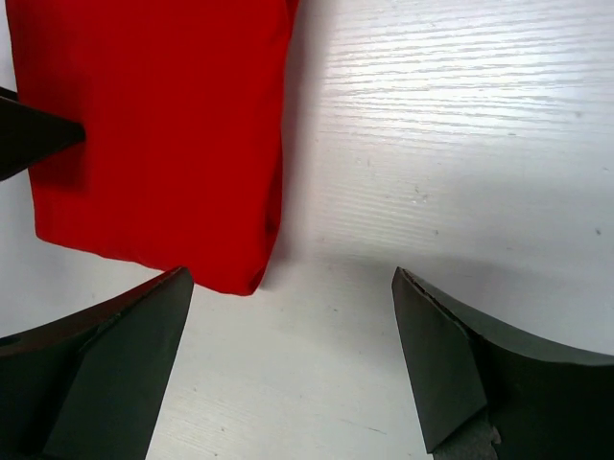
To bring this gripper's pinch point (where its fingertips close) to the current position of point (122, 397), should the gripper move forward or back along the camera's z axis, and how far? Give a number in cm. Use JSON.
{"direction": "back", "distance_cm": 5.4}

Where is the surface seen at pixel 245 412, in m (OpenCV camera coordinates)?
(-0.055, 0.157, 0.332)

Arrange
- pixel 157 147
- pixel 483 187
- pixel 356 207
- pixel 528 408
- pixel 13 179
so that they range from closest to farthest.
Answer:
pixel 528 408 < pixel 483 187 < pixel 356 207 < pixel 157 147 < pixel 13 179

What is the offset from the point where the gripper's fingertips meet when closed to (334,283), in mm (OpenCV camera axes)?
(25, 17, 118)

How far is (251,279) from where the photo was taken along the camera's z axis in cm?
26.4

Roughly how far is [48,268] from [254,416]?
0.277m

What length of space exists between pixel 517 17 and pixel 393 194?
11.1 cm

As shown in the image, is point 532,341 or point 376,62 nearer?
point 532,341

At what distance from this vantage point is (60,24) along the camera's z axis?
0.941ft

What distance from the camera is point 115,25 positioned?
0.874 ft

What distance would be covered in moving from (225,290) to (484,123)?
0.653 ft

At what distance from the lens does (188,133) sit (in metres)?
0.260

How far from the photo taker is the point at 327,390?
0.953ft

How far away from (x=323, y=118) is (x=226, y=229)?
0.100 meters

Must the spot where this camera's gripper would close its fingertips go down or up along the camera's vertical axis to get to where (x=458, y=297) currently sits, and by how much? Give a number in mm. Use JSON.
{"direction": "down", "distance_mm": 22}

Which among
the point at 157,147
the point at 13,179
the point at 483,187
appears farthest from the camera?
the point at 13,179

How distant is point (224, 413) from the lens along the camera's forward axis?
0.343 meters

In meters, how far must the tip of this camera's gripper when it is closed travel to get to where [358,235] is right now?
0.112

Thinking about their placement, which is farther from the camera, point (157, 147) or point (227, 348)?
point (227, 348)

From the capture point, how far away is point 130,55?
0.267m

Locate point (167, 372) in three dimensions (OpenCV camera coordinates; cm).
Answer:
(-4.6, 4.5, 12.4)

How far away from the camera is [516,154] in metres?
0.205

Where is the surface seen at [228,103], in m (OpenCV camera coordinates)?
(-0.052, -0.087, 0.246)

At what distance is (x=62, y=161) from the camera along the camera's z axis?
31.3 cm

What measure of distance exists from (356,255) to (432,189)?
0.066 meters

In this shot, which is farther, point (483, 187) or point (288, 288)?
point (288, 288)

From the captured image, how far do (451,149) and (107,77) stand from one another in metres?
0.252
